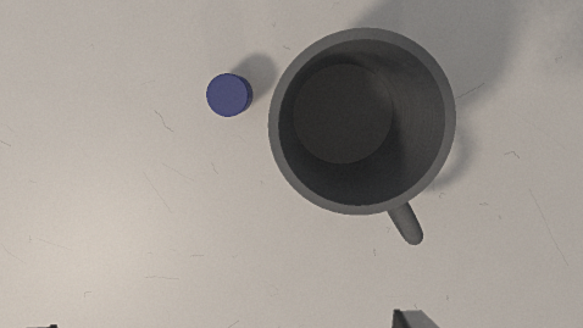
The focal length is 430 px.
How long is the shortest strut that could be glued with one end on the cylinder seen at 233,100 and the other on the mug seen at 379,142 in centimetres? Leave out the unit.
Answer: 2.1
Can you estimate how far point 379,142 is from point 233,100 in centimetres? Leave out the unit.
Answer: 10.0
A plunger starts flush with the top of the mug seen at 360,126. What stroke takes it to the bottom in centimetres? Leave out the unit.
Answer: 8.3
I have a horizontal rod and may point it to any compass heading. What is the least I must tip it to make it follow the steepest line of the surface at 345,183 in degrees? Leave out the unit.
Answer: 85
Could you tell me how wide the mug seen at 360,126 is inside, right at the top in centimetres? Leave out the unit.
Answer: 7.8
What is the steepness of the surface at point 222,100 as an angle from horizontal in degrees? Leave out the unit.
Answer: 0
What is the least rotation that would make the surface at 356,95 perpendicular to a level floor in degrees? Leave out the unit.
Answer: 90
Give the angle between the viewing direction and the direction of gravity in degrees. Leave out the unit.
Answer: 10
